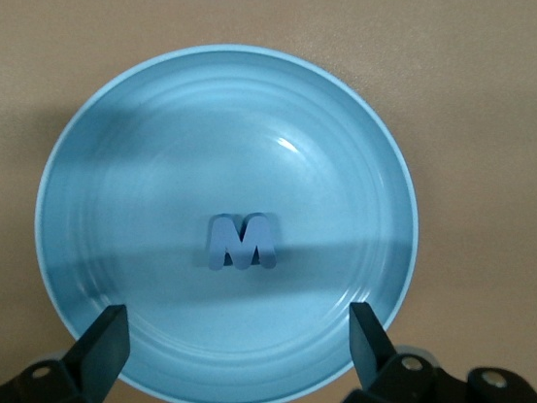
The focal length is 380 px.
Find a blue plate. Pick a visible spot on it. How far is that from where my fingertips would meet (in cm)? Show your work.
Where the fingertips would meet: pixel (239, 308), depth ≈ 16.4 cm
Blue plate: pixel (202, 133), depth ≈ 20.7 cm
Ahead = object depth - fingertip depth = 20.7 - 16.4 = 4.3 cm
Right of the fingertips ≈ -2.3 cm
Down from the fingertips ≈ -8.1 cm
Straight-line distance = sqrt(ahead^2 + right^2 + down^2) = sqrt(4.3^2 + (-2.3)^2 + (-8.1)^2) = 9.5 cm
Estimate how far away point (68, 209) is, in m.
0.199
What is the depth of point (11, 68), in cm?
20.2
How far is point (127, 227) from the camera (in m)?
0.213
